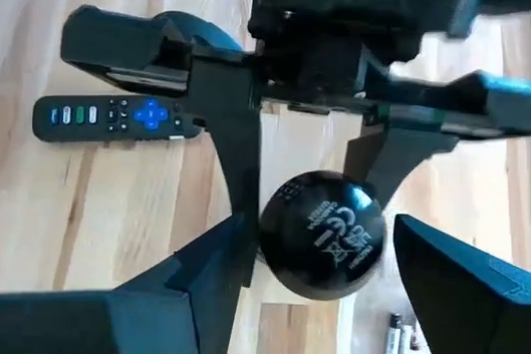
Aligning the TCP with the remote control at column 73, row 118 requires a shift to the left.
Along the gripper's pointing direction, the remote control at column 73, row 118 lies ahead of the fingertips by 194 mm.
